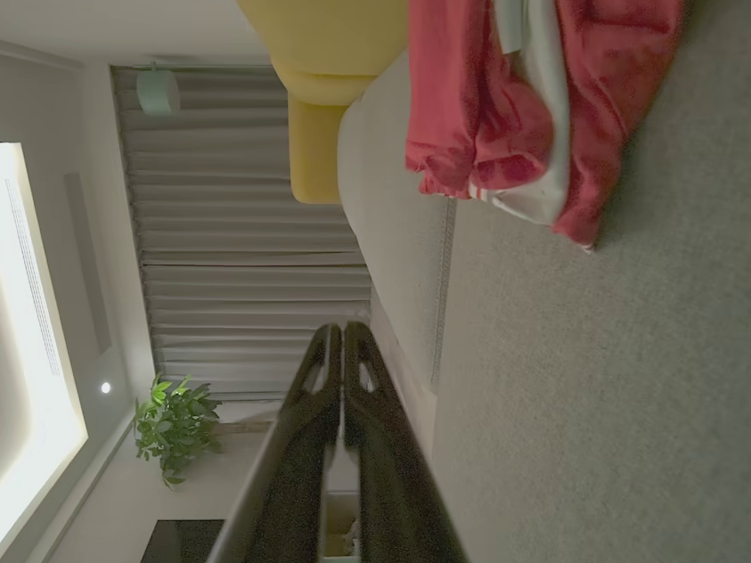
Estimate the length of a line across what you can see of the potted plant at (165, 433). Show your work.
True span ≈ 71.3 cm
Edges: (137, 456), (209, 399)
Span in the image = √((209 − 137)² + (456 − 399)²) = 92 px
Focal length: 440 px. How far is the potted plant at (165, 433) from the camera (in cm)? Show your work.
Depth = focal length × true span / span in the image = 440 × 71.3 / 92 = 341.0 cm
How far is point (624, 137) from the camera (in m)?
0.15
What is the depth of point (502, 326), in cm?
26.8
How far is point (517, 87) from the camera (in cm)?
17.1
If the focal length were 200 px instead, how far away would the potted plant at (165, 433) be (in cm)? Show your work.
Depth = focal length × true span / span in the image = 200 × 71.3 / 92 = 155.0 cm
